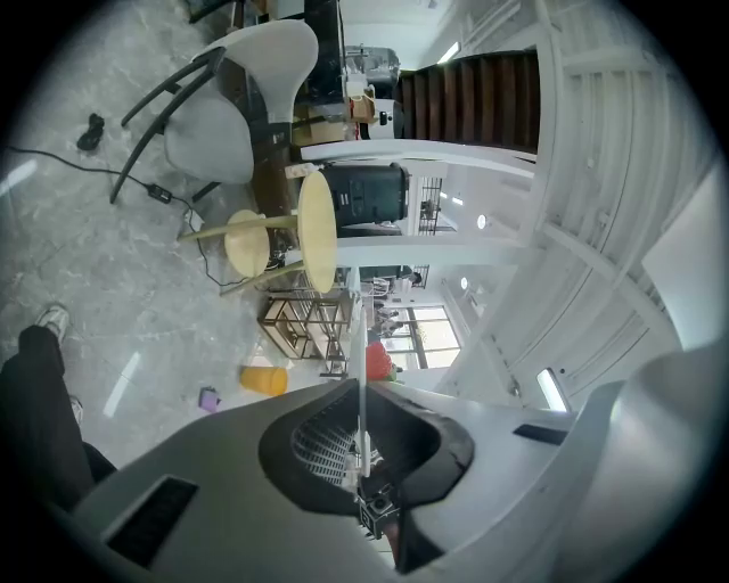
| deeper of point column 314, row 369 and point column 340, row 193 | point column 314, row 369 |
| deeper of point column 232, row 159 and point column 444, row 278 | point column 444, row 278 |
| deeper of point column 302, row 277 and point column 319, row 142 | point column 302, row 277 |
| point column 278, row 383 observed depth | 106 centimetres |
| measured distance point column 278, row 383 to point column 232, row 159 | 129 centimetres |
